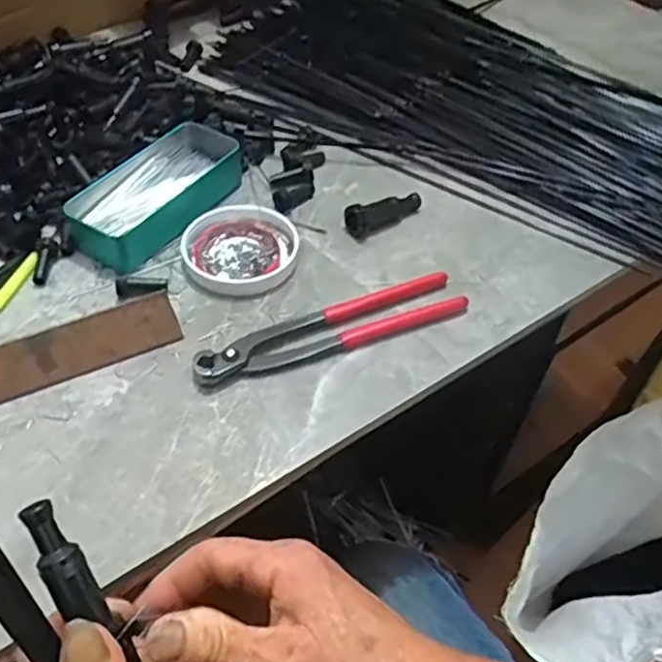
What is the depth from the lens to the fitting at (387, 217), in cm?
55.7
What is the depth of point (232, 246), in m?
0.529
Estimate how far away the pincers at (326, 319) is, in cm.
47.7
